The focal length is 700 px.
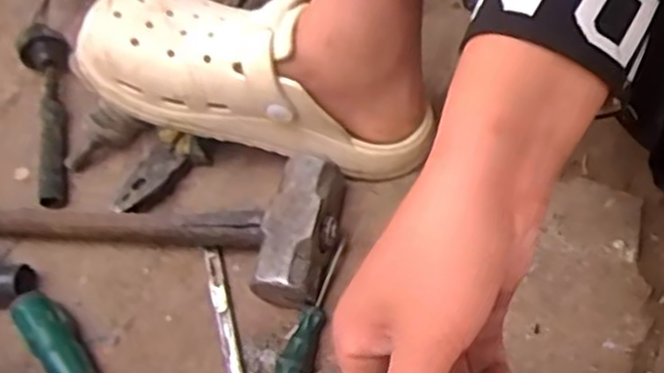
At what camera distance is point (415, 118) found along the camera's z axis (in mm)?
536

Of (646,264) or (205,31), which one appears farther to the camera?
(205,31)

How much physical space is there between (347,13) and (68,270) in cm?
29.0

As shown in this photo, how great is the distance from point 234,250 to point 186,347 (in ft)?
0.257

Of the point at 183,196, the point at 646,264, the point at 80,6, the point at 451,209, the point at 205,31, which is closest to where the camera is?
the point at 451,209

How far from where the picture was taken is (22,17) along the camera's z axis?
2.440ft

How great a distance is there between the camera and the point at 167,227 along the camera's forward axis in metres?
0.540

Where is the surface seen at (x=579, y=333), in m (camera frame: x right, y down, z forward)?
(0.166, 0.099, 0.447)

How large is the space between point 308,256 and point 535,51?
27.2 cm

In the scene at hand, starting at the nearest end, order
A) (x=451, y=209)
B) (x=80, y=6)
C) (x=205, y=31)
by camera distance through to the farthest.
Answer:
1. (x=451, y=209)
2. (x=205, y=31)
3. (x=80, y=6)

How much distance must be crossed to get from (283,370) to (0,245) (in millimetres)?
258

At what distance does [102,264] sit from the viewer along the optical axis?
57.0cm

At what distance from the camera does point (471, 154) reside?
0.254 metres

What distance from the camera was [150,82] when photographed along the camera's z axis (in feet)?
1.720

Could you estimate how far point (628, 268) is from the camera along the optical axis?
1.537ft

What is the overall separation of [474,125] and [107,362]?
0.363m

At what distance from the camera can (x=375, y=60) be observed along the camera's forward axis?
0.496 metres

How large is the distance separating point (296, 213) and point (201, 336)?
0.111m

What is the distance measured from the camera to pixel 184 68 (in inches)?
20.31

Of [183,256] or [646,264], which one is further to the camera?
[183,256]

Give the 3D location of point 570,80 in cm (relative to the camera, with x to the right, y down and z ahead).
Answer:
(9.2, -4.2, 26.4)

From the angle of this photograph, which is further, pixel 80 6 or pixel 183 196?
pixel 80 6

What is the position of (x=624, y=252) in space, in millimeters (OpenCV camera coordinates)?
(211, 46, 476)
